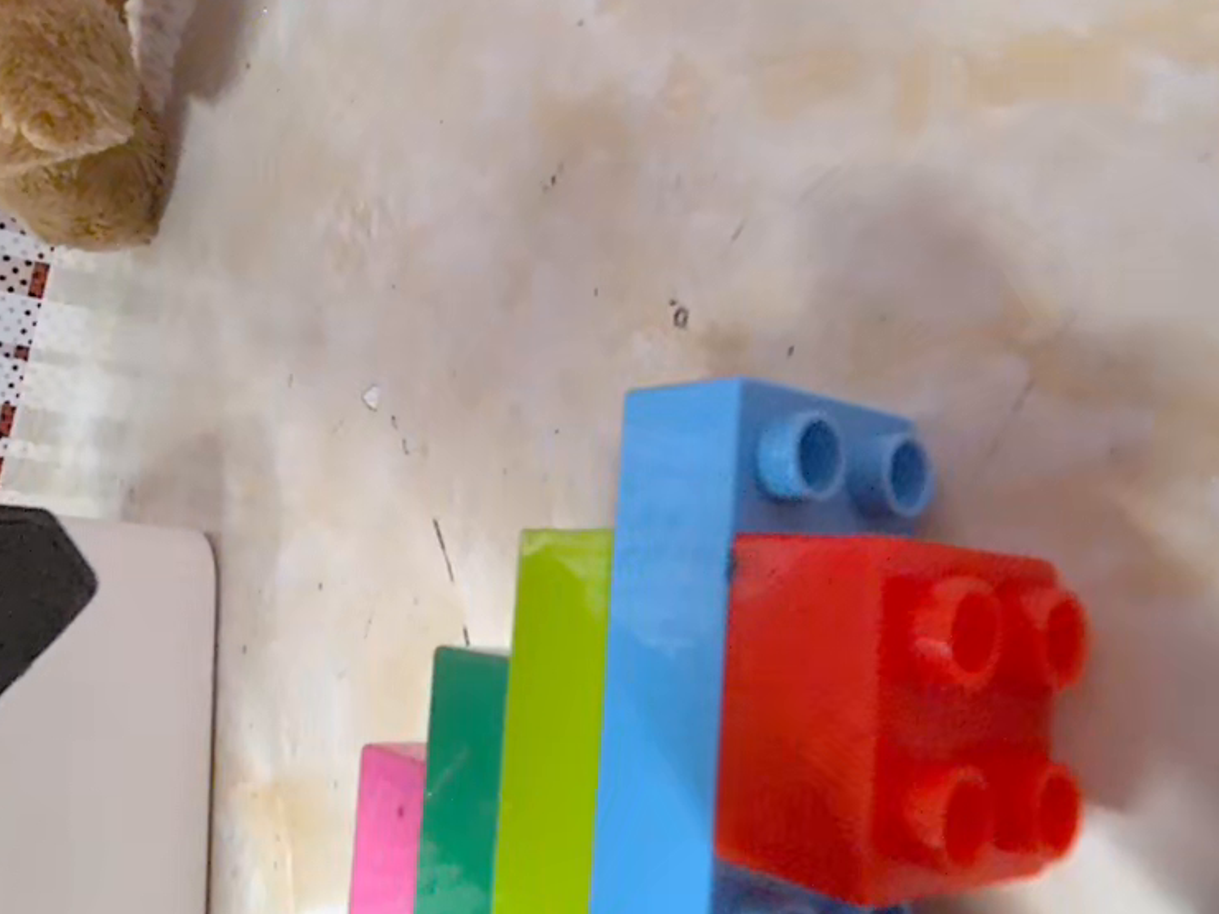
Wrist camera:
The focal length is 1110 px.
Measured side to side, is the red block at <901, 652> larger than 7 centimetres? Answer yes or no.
no
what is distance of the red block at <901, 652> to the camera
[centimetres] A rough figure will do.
I'd say 11 centimetres.
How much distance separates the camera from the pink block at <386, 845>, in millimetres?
168 millimetres or so.
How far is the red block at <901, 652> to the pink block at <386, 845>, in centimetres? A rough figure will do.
It's about 9 centimetres.
